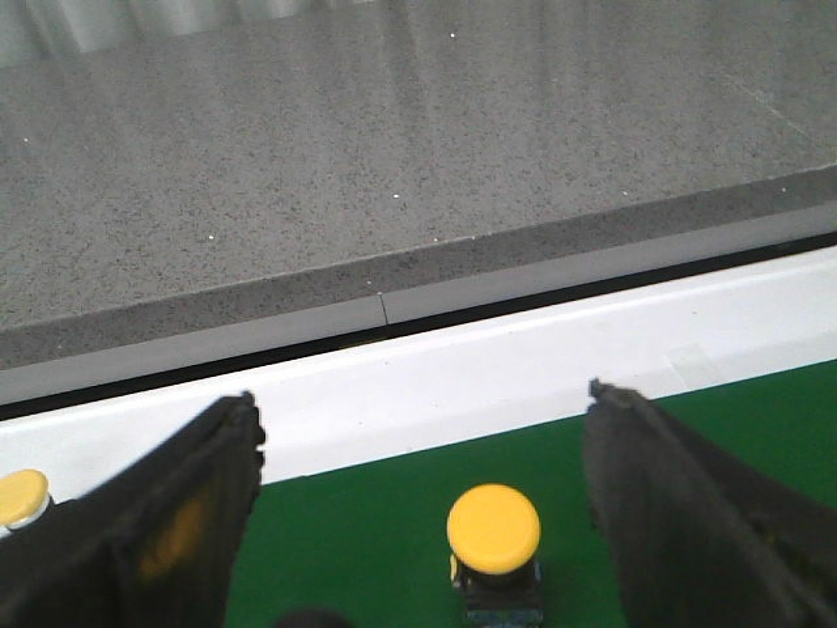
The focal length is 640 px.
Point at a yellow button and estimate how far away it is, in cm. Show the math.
Location: (492, 522)
Edges: (447, 529), (539, 529)
Size in pixels = 539 − 447 = 92 px
Physical size ≈ 3.9 cm
Depth = focal length × physical size ÷ size in pixels = 640 × 3.9 ÷ 92 = 27.1 cm
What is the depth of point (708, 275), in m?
0.57
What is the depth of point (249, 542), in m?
0.36
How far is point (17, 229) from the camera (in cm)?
59.7
